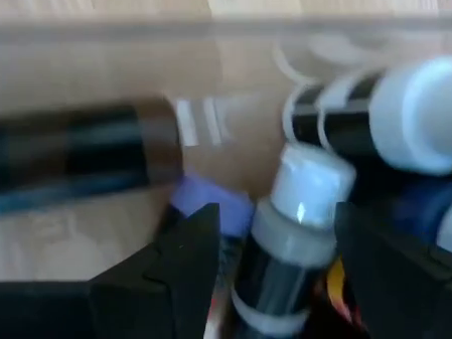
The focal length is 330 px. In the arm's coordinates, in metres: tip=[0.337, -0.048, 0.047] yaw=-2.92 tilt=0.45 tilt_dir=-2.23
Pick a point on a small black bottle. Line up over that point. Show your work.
Small black bottle: pixel (289, 240)
Spot straight below the gripper: (275, 214)
Offset right in the picture ~ 0.003 m
Offset up in the picture ~ -0.008 m
Picture right, in the arm's axes = (cos(yaw), sin(yaw)) = (cos(-2.92), sin(-2.92)) = (-0.976, -0.220)
Picture up, in the arm's axes = (-sin(yaw), cos(yaw)) = (0.220, -0.976)
Move = offset right * picture right + offset up * picture up = 0.003 * (-0.976, -0.220) + (-0.008) * (0.220, -0.976) = (-0.005, 0.007) m
New position = tip + move = (0.337, -0.048) + (-0.005, 0.007) = (0.332, -0.041) m
Length of the move = sqrt((-0.005)**2 + 0.007**2) = 0.009 m
Lined up before moving (within 0.02 m)? 0.009 < 0.02, so yes
